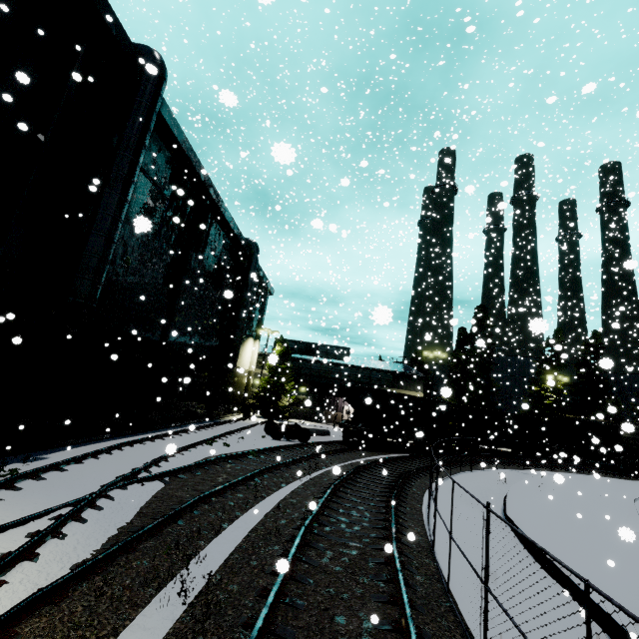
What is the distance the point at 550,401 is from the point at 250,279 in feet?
128

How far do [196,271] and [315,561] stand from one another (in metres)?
19.8

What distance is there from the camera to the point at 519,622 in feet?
18.7

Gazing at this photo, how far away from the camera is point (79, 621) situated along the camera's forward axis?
13.6ft

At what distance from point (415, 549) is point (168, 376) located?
57.7ft

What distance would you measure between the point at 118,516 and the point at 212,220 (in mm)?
20481

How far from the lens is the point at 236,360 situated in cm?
2694

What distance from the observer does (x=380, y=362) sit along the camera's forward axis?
49.6 meters

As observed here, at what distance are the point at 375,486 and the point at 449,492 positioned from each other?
13.0 feet

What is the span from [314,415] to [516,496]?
2730 cm

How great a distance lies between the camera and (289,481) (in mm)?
12266

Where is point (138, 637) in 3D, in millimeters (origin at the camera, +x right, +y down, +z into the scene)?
(-2366, 4152, 4172)

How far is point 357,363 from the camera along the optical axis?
4322 centimetres

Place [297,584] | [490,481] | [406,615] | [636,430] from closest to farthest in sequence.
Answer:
[406,615]
[297,584]
[490,481]
[636,430]

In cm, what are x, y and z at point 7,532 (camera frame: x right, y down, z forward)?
(-554, 379, 568)

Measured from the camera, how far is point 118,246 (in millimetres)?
14719

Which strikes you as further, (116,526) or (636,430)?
(636,430)

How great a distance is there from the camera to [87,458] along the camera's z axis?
10.5 metres

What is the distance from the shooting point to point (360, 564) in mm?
6641

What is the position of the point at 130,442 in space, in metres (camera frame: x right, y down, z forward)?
(-7.98, 5.20, 13.48)

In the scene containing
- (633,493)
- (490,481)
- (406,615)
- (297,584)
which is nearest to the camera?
(406,615)

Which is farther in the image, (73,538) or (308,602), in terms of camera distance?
(73,538)

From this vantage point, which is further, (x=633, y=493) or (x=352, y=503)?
(x=633, y=493)
